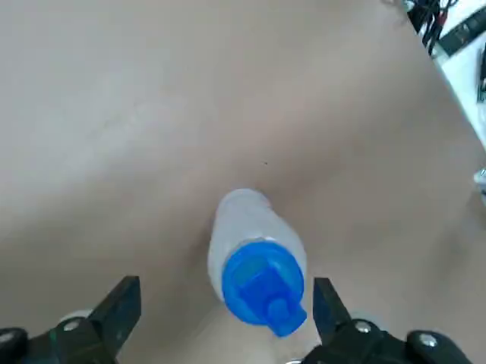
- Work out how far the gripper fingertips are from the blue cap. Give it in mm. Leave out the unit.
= 69
